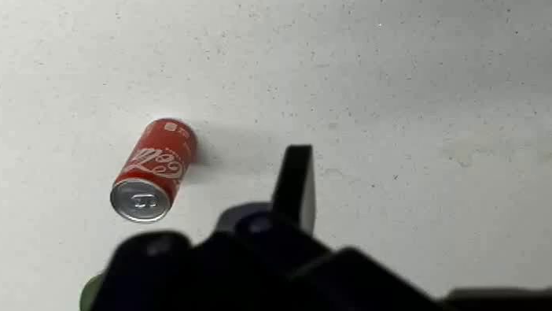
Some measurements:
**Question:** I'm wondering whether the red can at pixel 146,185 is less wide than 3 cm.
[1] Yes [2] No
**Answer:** [2] No

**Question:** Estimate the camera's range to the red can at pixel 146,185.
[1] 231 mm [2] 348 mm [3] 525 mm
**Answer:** [3] 525 mm

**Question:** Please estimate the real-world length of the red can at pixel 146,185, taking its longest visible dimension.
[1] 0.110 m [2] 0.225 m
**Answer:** [1] 0.110 m

